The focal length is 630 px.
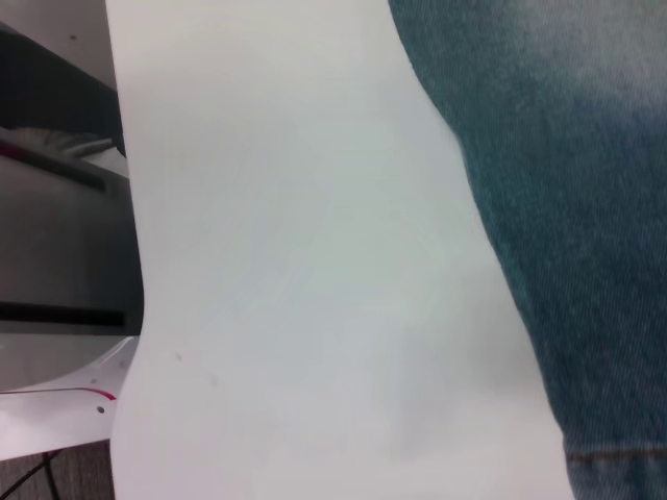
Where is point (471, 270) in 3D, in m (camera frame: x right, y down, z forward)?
(0.045, 0.007, 0.217)

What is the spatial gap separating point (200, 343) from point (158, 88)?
0.11m

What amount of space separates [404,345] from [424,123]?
8.1 cm

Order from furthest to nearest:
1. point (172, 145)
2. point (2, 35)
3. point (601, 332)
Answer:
1. point (2, 35)
2. point (172, 145)
3. point (601, 332)

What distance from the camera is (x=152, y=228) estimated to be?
261mm

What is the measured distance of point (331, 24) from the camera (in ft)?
0.81

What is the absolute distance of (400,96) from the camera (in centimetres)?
23.4

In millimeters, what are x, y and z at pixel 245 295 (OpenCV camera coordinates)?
(-37, 17, 244)

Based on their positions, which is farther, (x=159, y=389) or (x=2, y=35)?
(x=2, y=35)

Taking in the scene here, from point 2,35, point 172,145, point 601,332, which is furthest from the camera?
point 2,35

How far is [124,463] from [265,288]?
90 mm

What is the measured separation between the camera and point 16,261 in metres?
0.49

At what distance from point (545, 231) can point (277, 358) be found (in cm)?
10.6

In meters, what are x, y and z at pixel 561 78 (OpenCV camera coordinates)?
(0.072, -0.057, 0.208)

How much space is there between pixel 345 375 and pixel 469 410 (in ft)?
0.15

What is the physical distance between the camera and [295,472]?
0.748 feet

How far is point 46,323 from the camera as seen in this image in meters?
0.50

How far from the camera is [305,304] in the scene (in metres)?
0.23

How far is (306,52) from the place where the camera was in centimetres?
25.0

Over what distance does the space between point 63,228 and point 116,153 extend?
16.3 centimetres

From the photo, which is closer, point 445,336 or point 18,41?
point 445,336

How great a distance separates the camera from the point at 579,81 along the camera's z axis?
0.21m
